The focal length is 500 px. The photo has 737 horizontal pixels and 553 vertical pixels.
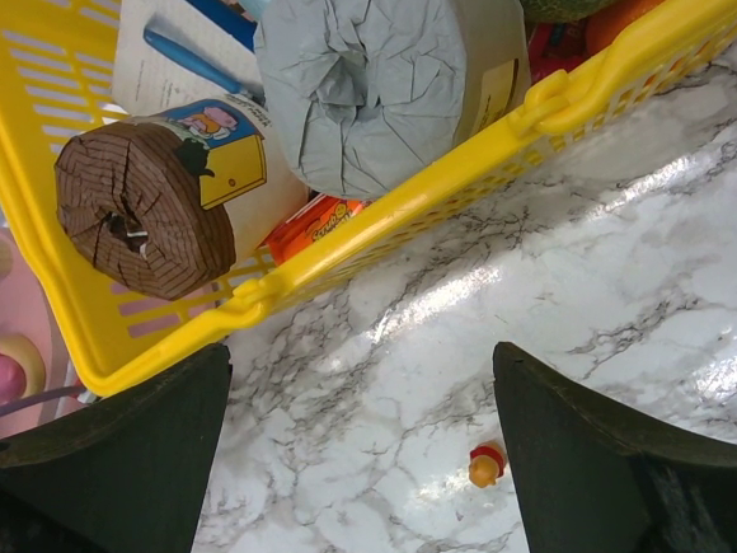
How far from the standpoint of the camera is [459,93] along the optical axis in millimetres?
197

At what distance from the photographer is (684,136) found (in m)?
0.354

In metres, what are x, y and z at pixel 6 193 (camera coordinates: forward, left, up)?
(0.323, 0.232, 0.053)

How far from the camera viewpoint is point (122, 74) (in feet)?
1.278

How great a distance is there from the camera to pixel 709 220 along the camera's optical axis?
0.350 m

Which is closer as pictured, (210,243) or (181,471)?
(181,471)

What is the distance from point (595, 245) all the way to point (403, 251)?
0.163 meters

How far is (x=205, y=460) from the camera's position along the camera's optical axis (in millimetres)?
128

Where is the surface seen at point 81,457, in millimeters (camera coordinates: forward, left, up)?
(76, 44, -28)

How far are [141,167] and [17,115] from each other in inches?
5.88

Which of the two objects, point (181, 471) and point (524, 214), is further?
point (524, 214)

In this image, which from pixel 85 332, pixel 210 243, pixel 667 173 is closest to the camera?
pixel 210 243

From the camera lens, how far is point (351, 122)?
23.0 cm

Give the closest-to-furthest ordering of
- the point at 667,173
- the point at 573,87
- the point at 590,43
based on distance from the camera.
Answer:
the point at 573,87 → the point at 590,43 → the point at 667,173

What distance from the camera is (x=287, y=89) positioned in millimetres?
228

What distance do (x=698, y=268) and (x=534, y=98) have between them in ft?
0.878

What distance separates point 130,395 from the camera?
0.103 m

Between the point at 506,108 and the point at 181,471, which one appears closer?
the point at 181,471

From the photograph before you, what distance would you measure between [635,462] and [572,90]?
0.461 ft

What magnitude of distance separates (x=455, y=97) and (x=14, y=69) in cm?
33.3

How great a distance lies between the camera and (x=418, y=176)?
0.202 m

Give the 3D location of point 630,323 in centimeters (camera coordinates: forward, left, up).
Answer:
(37.9, -20.3, -3.6)

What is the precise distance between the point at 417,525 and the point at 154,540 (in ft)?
1.420
